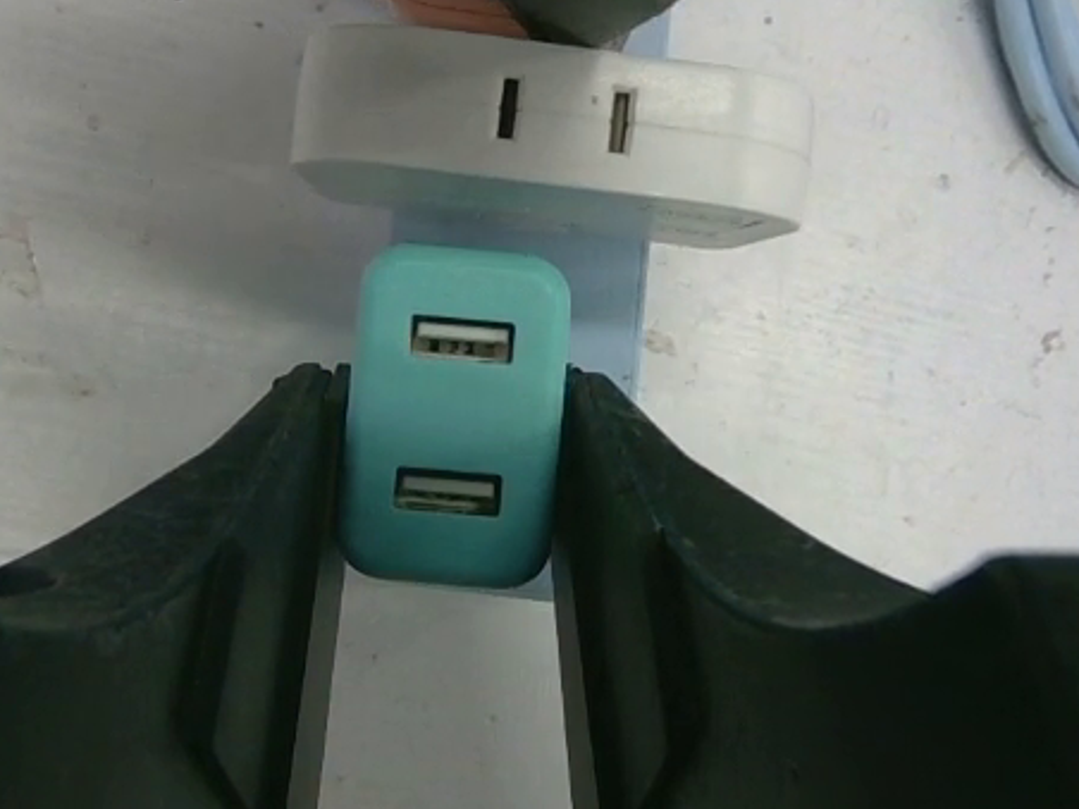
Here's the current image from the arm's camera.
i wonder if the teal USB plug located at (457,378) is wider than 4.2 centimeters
No.

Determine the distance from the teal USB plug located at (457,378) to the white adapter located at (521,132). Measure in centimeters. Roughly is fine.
3 centimeters.

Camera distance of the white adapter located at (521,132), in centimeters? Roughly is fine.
12 centimeters.

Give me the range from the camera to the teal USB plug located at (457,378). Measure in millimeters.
127 millimeters.

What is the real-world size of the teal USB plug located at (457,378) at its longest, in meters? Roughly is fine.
0.04 meters.

